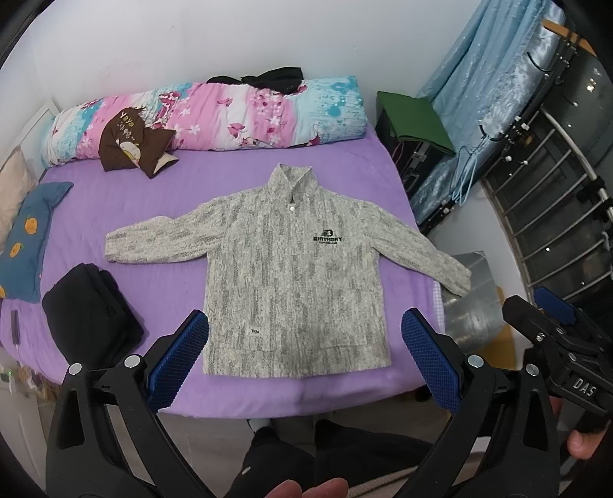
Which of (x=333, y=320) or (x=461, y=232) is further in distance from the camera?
(x=461, y=232)

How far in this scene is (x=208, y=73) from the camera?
969 millimetres

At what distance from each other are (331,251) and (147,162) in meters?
0.864

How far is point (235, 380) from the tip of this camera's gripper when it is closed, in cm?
60.0

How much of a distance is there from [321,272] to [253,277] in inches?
8.58

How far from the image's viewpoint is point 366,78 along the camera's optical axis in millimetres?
1092

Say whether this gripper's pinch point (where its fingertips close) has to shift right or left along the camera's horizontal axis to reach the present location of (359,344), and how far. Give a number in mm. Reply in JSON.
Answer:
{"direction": "right", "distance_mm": 170}

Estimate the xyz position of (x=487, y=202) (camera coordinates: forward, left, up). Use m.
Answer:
(0.955, -0.975, 0.255)

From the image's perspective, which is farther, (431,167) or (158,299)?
(431,167)

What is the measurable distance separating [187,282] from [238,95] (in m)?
0.899

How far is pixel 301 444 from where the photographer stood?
851 mm

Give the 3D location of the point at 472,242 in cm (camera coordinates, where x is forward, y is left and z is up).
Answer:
(106.1, -93.1, 4.6)

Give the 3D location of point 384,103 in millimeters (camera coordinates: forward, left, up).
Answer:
(1079, -452, 820)

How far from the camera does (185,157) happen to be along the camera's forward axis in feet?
3.046

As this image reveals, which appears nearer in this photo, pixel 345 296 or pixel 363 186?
pixel 345 296

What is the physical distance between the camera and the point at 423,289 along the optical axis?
735 millimetres

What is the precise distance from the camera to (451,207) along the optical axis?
35.63 inches

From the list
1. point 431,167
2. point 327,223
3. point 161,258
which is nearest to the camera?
point 161,258

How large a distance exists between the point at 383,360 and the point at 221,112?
3.854ft

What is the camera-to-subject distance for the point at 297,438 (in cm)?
87.2

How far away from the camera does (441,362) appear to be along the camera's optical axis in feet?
0.236

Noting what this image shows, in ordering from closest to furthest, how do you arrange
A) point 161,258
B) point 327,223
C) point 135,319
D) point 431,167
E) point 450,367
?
1. point 450,367
2. point 135,319
3. point 161,258
4. point 327,223
5. point 431,167

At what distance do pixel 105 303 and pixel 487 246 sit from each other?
160.3 centimetres

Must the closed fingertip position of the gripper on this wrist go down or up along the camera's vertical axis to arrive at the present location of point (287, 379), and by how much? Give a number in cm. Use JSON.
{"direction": "down", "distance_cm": 33.2}

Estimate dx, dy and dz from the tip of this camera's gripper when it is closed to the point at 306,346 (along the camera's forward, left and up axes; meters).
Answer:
(0.524, -0.010, -0.243)

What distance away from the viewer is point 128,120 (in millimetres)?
779

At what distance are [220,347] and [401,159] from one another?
1.139 meters
